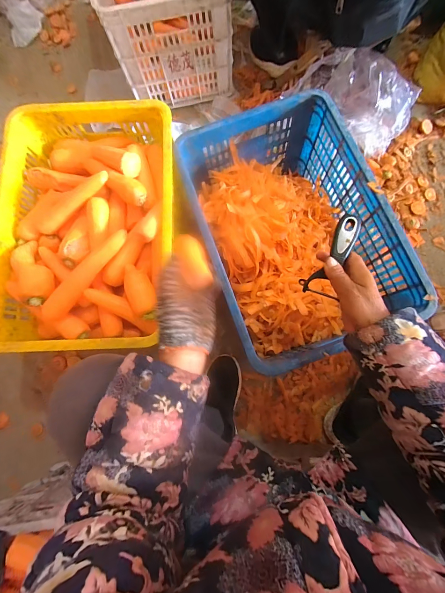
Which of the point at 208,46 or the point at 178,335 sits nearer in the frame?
the point at 178,335

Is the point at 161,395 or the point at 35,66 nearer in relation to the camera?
the point at 161,395

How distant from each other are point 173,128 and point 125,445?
2.892 feet

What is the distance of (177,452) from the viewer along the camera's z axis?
30.6 cm

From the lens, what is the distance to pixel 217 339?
73.4 centimetres

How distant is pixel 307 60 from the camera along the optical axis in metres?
0.64

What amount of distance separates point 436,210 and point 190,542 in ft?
2.97

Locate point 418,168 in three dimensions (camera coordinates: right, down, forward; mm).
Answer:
(558, -365, 702)

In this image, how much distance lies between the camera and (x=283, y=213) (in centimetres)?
59.3

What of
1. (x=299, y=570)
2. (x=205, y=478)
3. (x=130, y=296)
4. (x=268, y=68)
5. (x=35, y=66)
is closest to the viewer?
(x=299, y=570)

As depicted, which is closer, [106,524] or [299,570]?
[299,570]

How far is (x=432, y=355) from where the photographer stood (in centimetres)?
26.9

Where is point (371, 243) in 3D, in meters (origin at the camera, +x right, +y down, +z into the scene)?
(0.319, -0.114, 0.536)

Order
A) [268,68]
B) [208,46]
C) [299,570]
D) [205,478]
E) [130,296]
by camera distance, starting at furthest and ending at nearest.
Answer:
[268,68] > [208,46] > [130,296] > [205,478] > [299,570]

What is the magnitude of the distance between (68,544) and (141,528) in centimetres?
5.7

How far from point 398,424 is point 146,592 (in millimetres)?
278

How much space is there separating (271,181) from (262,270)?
216 mm

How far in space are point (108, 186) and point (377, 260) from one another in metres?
0.58

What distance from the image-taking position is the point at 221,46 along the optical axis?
679 millimetres

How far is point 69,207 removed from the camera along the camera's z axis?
0.53m

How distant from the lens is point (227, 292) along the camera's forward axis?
0.48 meters

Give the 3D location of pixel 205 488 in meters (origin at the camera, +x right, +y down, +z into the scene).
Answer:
(-0.022, 0.267, 0.374)

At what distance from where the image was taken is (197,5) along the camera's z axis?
582 millimetres
